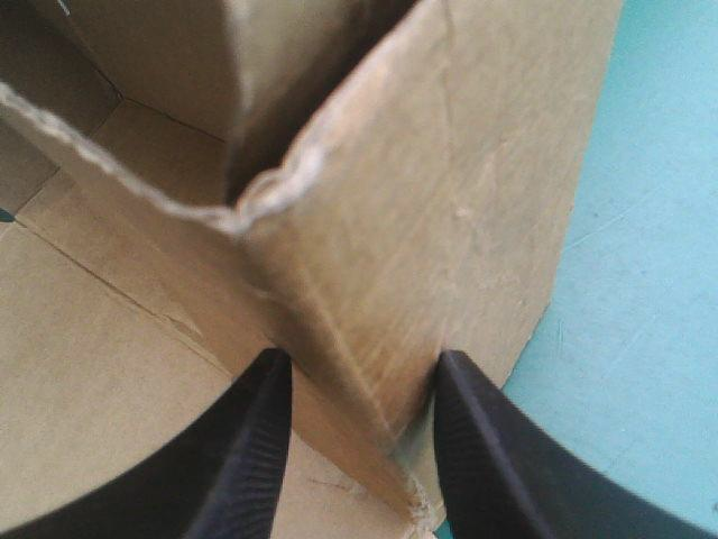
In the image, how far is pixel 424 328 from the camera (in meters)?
0.106

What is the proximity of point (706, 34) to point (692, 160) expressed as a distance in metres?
0.076

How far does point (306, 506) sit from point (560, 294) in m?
0.135

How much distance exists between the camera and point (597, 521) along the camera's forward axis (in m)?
0.063

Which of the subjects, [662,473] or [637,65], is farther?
[637,65]

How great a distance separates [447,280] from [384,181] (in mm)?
38

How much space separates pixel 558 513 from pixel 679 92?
258 millimetres

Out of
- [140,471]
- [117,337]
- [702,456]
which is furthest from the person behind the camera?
[117,337]

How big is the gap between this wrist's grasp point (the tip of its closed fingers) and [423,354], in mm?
19

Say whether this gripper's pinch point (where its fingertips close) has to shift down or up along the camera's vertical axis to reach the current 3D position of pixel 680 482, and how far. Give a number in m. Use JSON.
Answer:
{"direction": "down", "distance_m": 0.052}

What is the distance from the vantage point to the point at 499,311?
0.152 m

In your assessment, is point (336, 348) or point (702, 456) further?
point (702, 456)

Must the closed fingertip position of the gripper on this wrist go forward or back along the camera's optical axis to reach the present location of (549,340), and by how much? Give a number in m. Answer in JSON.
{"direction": "forward", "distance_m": 0.105}

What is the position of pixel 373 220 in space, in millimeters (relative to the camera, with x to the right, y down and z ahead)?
(2, -3, 75)

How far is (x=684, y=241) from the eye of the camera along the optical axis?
23.2cm

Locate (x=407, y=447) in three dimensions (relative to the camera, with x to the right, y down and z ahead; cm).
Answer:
(1.2, 4.8, 13.1)

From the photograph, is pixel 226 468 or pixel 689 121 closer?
pixel 226 468

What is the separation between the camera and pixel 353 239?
7.3 cm

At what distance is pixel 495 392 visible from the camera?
99mm

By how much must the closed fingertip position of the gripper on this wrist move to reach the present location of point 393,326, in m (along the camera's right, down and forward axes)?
(0.005, -0.018, -0.029)

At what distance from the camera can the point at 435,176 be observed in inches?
3.31

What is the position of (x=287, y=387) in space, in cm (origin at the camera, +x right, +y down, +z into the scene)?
(-1.4, 2.8, 10.9)

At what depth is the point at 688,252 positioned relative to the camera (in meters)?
0.230

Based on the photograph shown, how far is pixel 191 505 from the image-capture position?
65 mm

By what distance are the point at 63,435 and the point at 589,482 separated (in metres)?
0.256

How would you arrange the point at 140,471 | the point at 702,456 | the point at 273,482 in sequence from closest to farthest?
1. the point at 140,471
2. the point at 273,482
3. the point at 702,456
